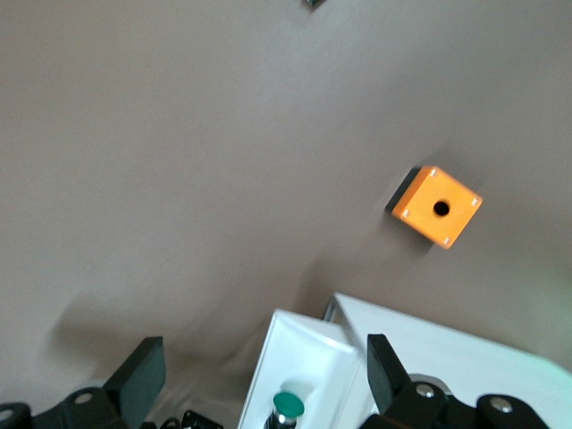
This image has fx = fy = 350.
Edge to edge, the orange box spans 4 inches.
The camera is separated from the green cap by 16 inches.
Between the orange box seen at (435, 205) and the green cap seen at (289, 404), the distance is 12 inches.
